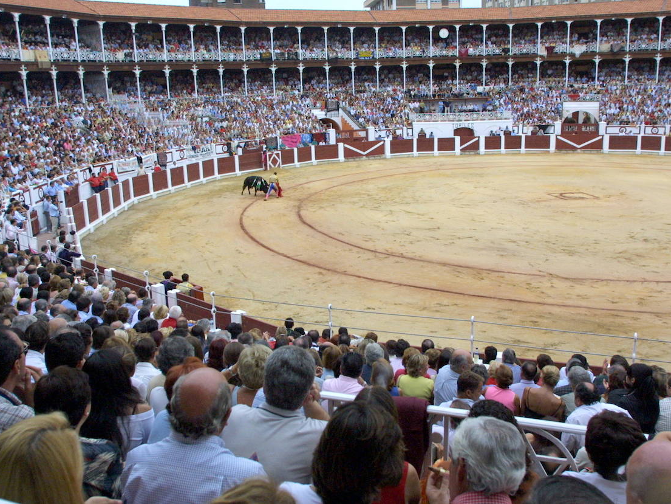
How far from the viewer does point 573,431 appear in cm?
382

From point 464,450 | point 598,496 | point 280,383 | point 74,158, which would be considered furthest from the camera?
point 74,158

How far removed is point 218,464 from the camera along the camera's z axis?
2886 millimetres

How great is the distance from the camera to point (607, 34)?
50746mm

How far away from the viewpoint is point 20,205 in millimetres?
17701

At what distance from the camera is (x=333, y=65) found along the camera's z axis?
1940 inches

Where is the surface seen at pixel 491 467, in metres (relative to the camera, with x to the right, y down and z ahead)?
(0.63, 0.87, 2.73)

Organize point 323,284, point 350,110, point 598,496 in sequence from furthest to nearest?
point 350,110, point 323,284, point 598,496

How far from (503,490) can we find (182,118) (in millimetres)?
38420

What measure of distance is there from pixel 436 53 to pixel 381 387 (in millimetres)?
50712

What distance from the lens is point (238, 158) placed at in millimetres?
33004

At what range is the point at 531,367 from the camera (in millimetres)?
6057

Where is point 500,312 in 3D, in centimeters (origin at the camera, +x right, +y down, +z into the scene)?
(307, 113, 1250)

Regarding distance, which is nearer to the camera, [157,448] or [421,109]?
[157,448]

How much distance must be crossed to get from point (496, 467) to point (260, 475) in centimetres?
95

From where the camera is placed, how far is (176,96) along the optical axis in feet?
146

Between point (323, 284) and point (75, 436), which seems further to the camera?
point (323, 284)

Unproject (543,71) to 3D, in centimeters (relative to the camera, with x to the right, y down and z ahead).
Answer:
(1595, -1381, 5156)

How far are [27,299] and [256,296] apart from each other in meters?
6.10

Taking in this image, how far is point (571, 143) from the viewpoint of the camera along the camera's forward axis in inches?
1509

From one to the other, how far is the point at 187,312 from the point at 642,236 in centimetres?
1238

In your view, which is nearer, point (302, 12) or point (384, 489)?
point (384, 489)

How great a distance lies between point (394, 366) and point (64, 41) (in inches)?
1578
